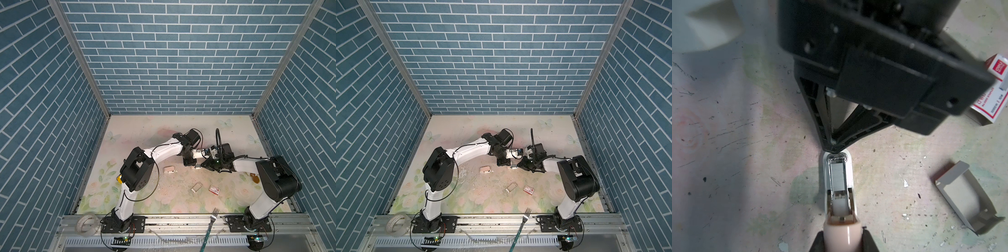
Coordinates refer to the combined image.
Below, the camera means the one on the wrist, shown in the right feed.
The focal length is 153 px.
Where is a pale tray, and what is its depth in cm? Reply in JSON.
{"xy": [965, 196], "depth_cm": 15.5}
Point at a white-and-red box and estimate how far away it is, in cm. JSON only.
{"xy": [998, 92], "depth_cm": 13.9}
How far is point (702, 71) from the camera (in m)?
0.15
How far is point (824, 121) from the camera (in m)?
0.10
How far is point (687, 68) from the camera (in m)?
0.15
